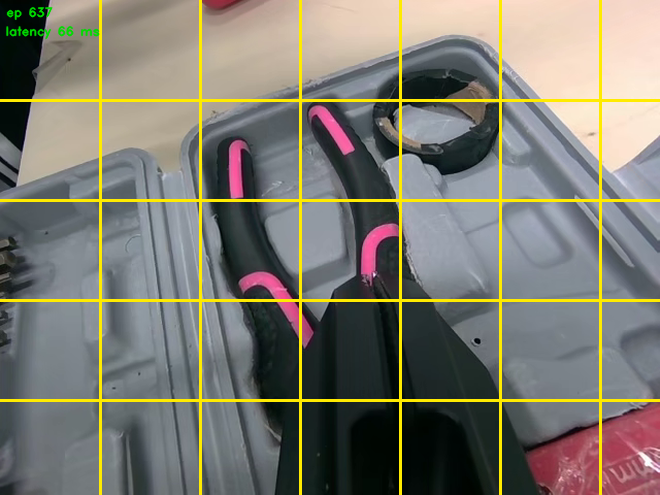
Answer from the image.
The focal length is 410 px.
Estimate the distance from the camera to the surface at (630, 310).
100mm, roughly.
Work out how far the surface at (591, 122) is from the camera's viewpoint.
I'd say 145mm.
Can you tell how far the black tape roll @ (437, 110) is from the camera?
I'd estimate 143mm.
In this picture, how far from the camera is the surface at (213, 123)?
148mm.
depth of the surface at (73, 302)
That's 133mm.
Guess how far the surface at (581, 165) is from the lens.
About 117mm from the camera.
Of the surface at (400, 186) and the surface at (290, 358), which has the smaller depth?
Looks like the surface at (290, 358).
